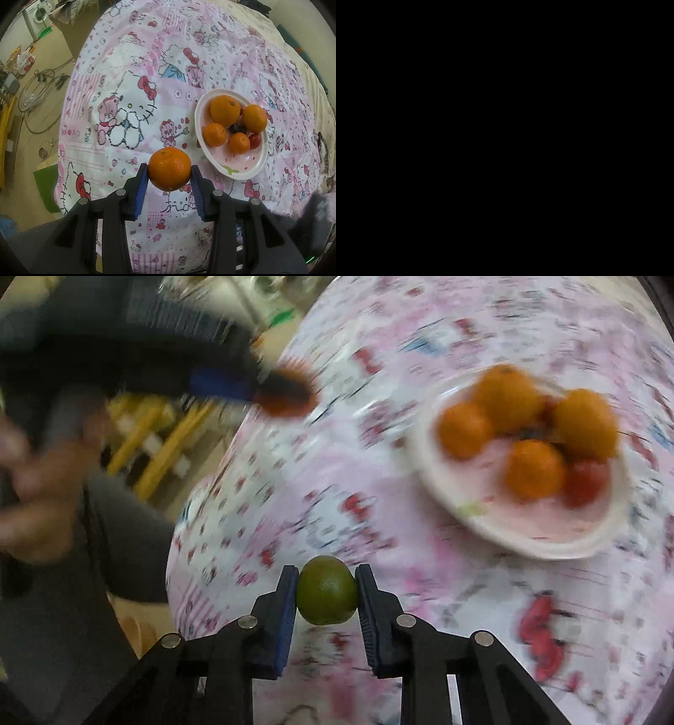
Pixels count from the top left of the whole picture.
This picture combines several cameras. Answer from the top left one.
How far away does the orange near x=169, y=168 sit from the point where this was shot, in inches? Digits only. 4.1
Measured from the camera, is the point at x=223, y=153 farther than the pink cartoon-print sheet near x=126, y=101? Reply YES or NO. YES
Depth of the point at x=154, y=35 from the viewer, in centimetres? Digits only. 27.0
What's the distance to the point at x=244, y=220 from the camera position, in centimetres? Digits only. 6.0
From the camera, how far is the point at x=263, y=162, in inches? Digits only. 8.8
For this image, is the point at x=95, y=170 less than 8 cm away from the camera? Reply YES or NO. NO
